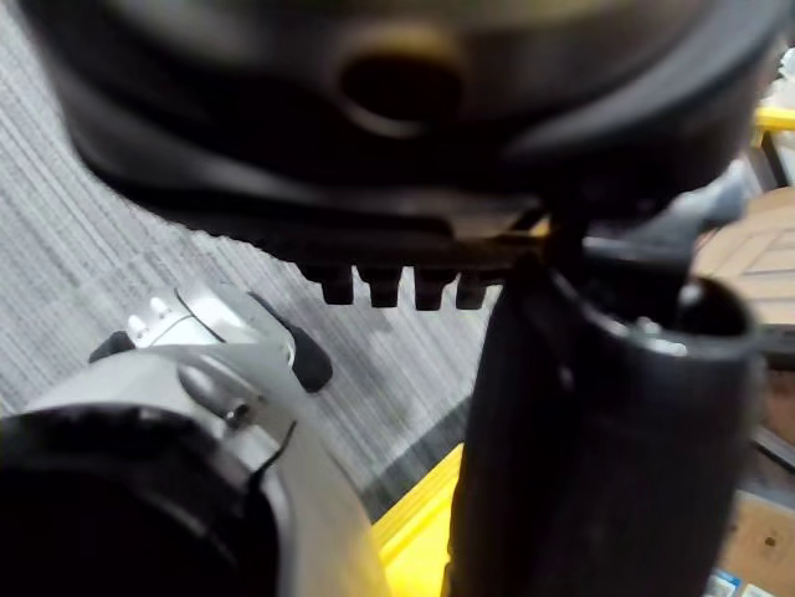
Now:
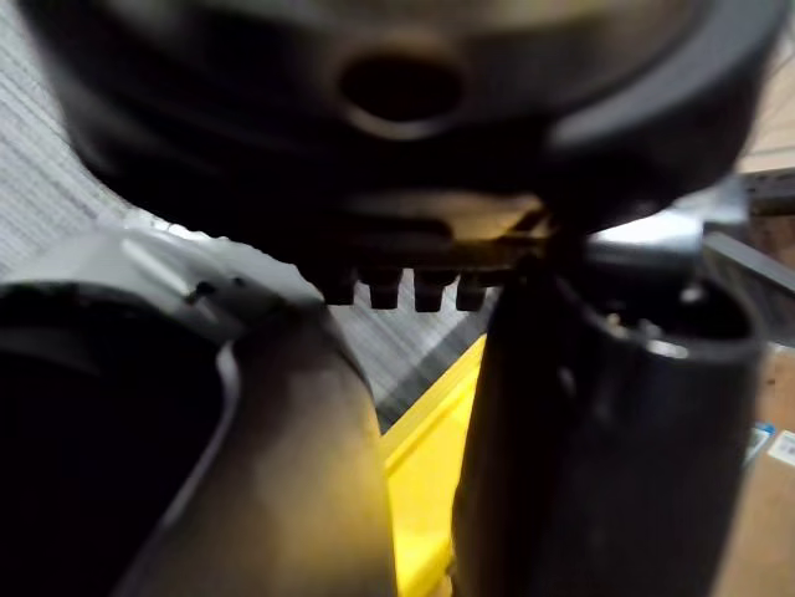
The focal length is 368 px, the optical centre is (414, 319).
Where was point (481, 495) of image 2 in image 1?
on the gripper
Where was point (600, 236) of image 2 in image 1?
moved
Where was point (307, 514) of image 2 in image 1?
out of view
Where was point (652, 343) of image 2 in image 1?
on the gripper
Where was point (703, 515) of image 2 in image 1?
on the gripper
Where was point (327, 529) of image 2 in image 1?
out of view
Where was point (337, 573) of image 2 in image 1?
out of view
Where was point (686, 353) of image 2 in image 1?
on the gripper
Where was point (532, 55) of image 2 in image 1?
on the gripper
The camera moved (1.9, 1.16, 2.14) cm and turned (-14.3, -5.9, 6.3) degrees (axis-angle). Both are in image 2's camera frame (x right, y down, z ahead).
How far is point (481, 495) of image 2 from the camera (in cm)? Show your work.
In image 1: it moves with the camera, so can't triangulate
Estimated depth ≈ 6.6 cm
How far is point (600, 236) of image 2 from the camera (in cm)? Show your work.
In image 1: it moved, so can't triangulate
Estimated depth ≈ 5.1 cm
